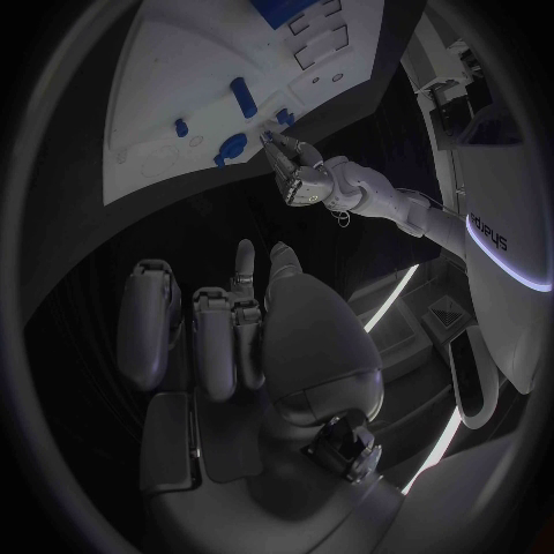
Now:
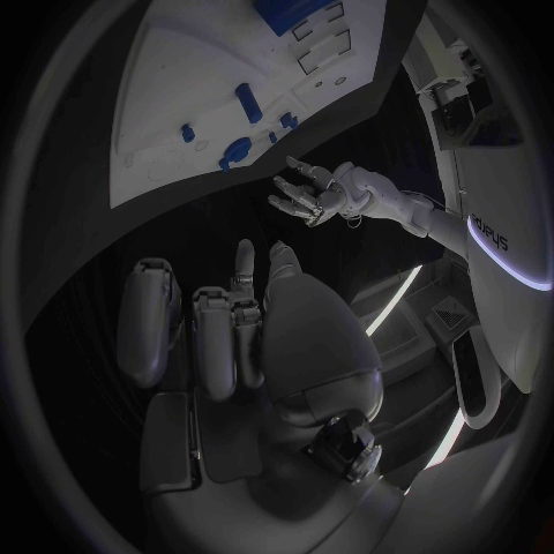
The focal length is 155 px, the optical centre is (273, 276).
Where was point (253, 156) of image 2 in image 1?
[249, 153]
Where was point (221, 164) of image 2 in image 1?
[216, 160]
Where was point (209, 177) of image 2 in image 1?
[204, 173]
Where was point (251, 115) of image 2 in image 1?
[246, 110]
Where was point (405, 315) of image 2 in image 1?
[402, 314]
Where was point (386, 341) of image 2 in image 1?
[382, 339]
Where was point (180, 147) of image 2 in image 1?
[174, 142]
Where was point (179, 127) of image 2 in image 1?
[173, 122]
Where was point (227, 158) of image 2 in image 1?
[223, 155]
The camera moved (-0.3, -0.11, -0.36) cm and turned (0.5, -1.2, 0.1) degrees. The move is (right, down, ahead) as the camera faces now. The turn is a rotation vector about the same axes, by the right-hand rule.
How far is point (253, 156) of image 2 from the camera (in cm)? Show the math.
In image 1: (249, 153)
Lens distortion: too large to triangulate
Depth ~ 37.9 cm
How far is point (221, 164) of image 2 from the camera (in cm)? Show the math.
In image 1: (216, 160)
Lens distortion: too large to triangulate
Depth ~ 28.7 cm
